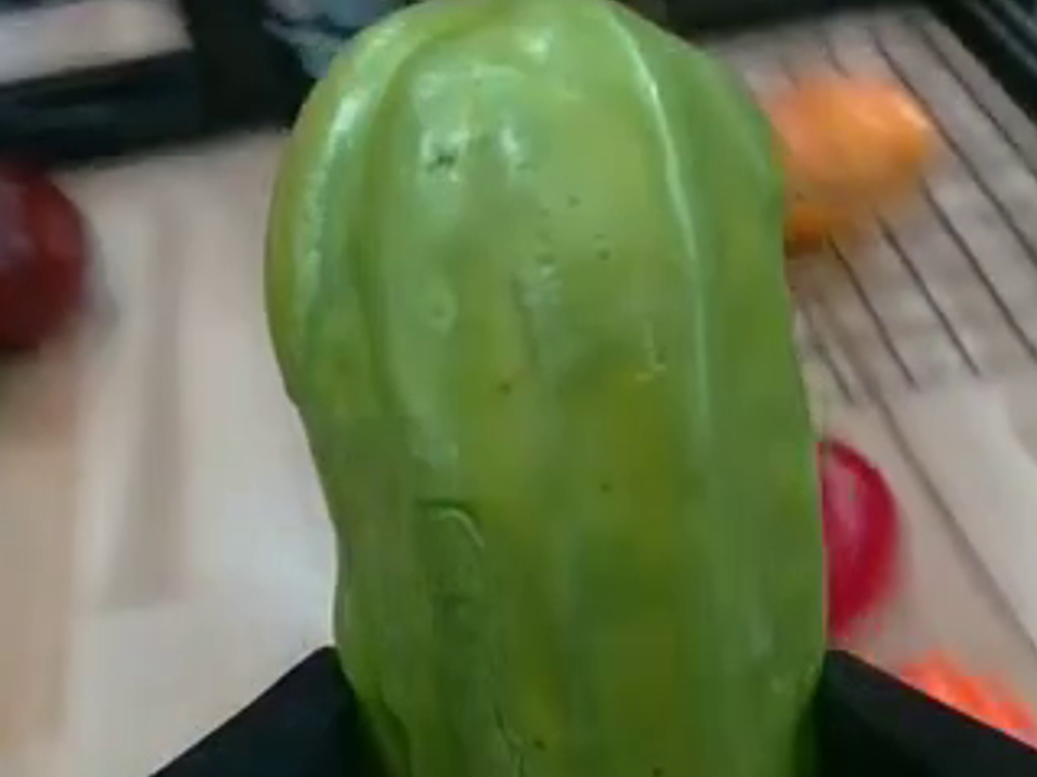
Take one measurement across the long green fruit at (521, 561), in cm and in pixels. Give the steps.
Actual size ≈ 4.1 cm
Opposite edges: (335, 585), (815, 525)
Size in the image = √((815 − 335)² + (585 − 525)²) = 484 px
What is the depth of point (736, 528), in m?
0.083
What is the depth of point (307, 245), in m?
0.082
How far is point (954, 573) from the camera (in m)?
0.353
